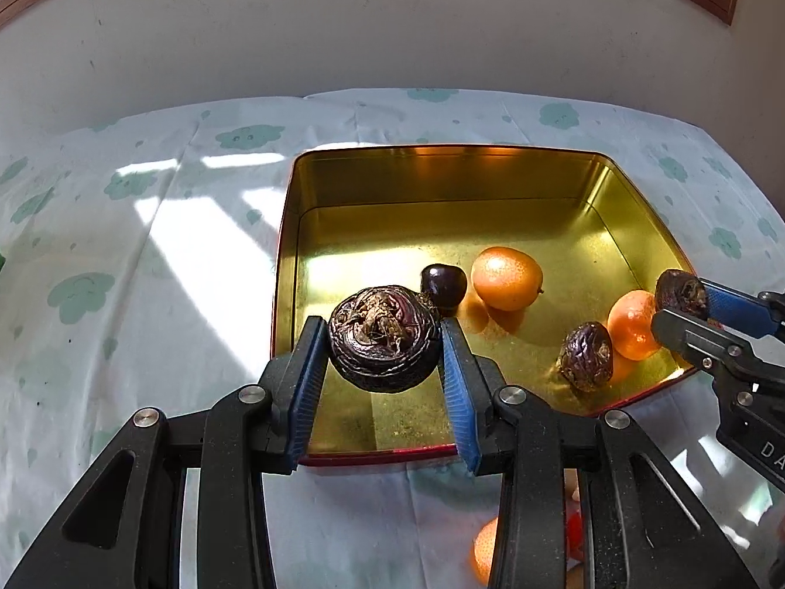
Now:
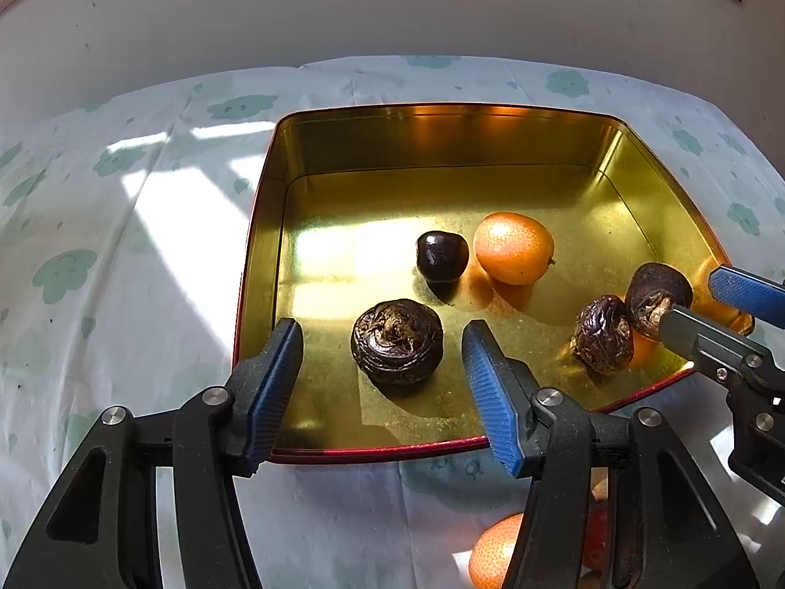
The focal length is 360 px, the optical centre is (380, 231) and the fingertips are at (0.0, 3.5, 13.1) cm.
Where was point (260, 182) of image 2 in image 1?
[283, 215]
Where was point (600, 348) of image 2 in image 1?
[581, 368]
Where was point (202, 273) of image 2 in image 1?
[222, 299]
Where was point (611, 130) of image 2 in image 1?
[599, 166]
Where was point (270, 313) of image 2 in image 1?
[290, 335]
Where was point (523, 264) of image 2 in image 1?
[514, 293]
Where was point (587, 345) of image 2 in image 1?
[570, 365]
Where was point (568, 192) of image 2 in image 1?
[558, 223]
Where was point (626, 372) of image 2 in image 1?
[606, 388]
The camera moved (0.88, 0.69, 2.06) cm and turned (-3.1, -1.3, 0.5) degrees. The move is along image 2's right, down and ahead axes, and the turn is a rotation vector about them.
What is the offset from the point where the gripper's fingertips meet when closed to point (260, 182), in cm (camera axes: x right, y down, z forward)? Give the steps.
Match in image 1: (283, 215)
Lens distortion: too large to triangulate
Estimated depth ~ 15.4 cm
Right of the camera ~ -5.4 cm
Down from the camera ~ -2.2 cm
From the fingertips = (right, down, depth) - fingertips = (-5.4, -2.2, 15.4) - (0.0, 3.5, 13.1) = (-5.4, -5.7, 2.3) cm
Between the fingers? no
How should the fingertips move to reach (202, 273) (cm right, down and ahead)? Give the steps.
Match in image 1: (222, 299)
Lens distortion: too large to triangulate
Estimated depth ~ 18.3 cm
Right of the camera ~ -10.0 cm
Down from the camera ~ 2.3 cm
From the fingertips = (right, down, depth) - fingertips = (-10.0, 2.3, 18.3) - (0.0, 3.5, 13.1) = (-10.0, -1.2, 5.2) cm
Between the fingers? no
